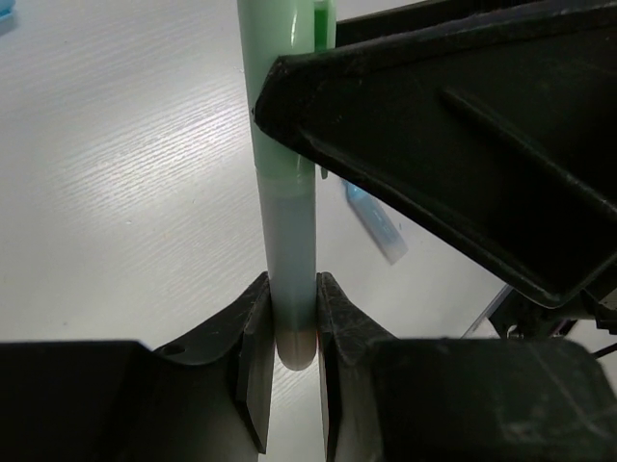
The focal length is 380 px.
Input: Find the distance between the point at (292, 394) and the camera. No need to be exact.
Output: 32 cm.
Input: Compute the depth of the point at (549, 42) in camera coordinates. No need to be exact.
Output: 7 cm.
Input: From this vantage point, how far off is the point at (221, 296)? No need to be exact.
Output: 31 cm.
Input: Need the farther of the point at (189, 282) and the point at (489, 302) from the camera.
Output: The point at (489, 302).
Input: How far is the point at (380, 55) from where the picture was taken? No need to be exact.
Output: 7 cm.
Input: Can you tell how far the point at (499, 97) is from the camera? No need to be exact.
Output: 7 cm.
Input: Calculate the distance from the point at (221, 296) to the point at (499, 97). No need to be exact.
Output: 27 cm.
